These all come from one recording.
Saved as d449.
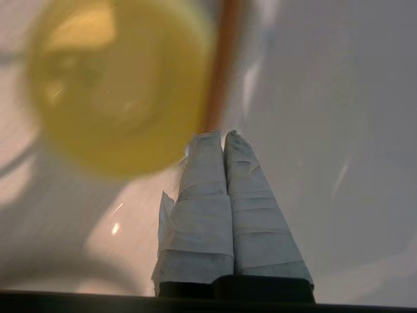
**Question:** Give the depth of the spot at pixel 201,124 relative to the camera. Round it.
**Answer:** 0.23m

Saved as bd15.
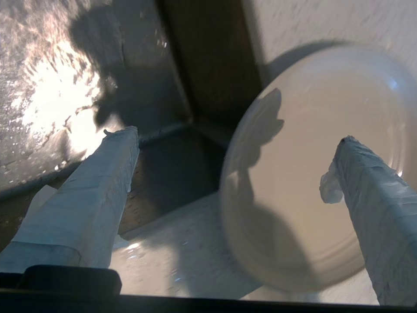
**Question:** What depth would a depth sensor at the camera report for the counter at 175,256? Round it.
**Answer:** 0.22m

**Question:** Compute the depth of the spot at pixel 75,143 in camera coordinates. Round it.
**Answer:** 0.37m

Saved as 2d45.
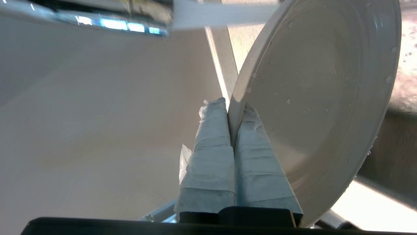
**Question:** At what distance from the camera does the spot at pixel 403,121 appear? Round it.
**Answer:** 0.38m

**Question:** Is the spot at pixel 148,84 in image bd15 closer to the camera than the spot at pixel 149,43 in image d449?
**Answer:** no

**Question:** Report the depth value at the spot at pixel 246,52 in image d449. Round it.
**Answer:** 0.23m

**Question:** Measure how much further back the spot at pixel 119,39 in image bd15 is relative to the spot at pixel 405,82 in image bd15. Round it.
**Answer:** 0.15m

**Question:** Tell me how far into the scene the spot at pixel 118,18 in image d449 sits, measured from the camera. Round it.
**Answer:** 0.20m

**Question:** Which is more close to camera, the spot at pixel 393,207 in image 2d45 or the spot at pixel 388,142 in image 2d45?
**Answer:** the spot at pixel 393,207 in image 2d45

